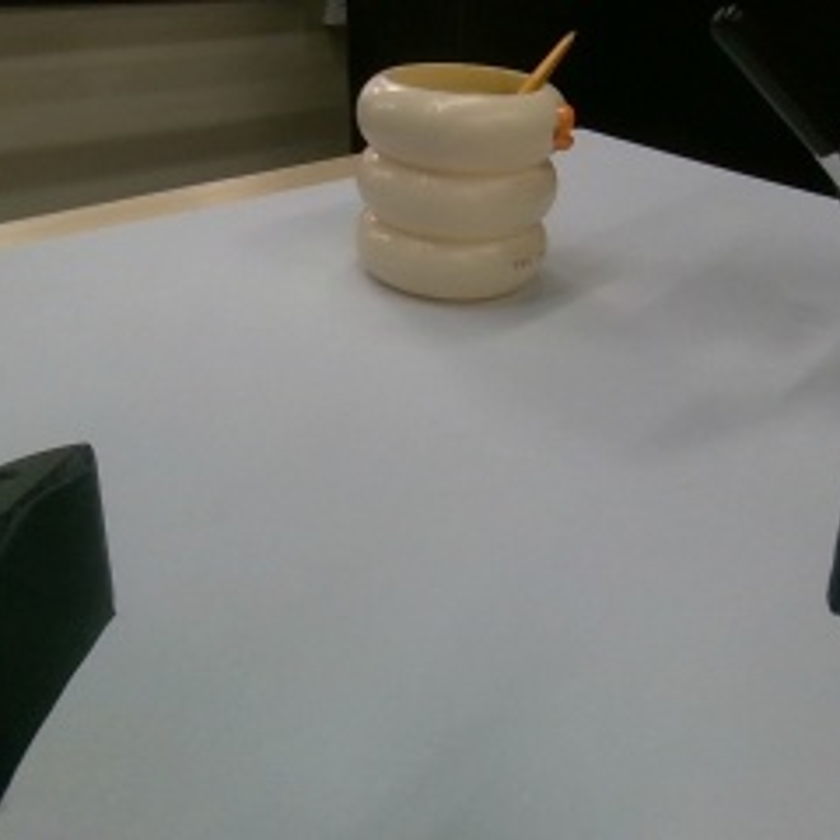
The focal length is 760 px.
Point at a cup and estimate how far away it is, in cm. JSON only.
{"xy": [456, 173], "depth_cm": 34.8}
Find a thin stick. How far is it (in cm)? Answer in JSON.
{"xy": [537, 78], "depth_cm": 36.8}
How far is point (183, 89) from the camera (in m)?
1.575
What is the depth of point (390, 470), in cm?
27.3
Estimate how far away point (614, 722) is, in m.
0.192
